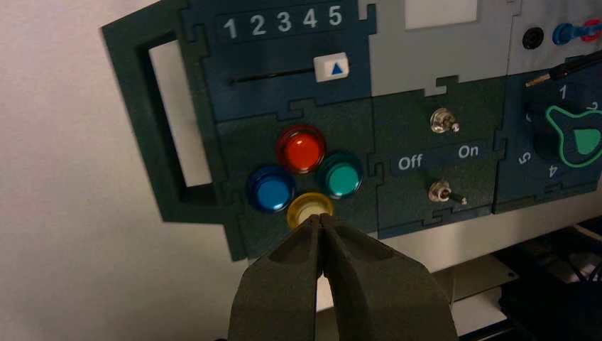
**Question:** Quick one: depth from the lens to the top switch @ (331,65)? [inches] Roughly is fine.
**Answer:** approximately 7 inches

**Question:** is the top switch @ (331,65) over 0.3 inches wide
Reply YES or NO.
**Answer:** YES

